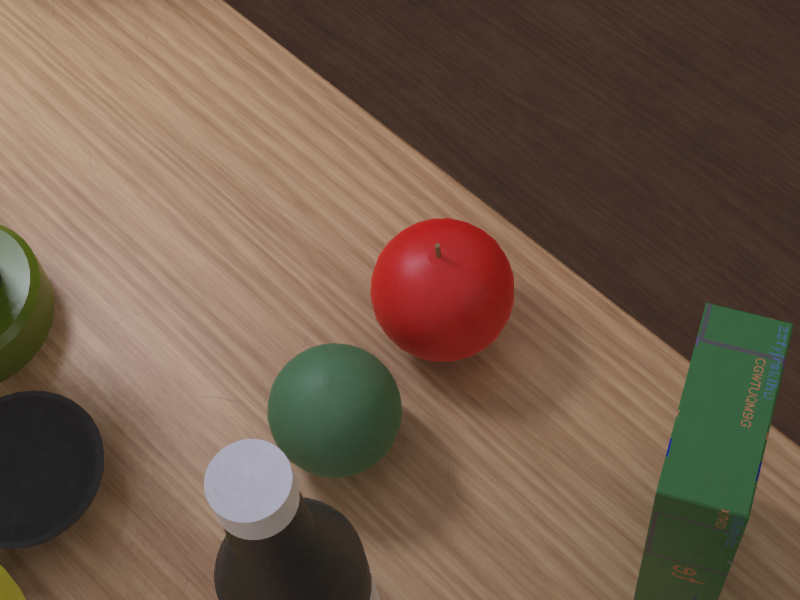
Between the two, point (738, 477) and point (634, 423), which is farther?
point (634, 423)

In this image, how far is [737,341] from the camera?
0.545m

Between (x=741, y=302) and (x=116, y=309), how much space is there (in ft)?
2.750

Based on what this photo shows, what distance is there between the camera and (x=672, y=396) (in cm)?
72.5

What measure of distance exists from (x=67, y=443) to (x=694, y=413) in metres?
0.350

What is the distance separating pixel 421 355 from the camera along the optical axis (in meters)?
0.715

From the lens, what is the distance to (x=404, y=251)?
70.4 centimetres

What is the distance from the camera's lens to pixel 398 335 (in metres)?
0.709

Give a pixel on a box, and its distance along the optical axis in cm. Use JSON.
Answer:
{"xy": [713, 455], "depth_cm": 52.3}

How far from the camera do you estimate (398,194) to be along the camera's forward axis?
79.9cm

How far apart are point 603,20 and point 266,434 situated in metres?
1.034

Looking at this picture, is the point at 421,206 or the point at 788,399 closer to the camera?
the point at 421,206

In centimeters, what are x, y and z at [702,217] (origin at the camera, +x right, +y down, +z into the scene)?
(32.1, -8.8, 149.8)

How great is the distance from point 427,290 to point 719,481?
8.49 inches

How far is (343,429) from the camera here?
2.190 ft

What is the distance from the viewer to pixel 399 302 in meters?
0.699

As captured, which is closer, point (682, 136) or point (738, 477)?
point (738, 477)

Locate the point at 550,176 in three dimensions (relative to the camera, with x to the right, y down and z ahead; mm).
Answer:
(164, -135, 1539)
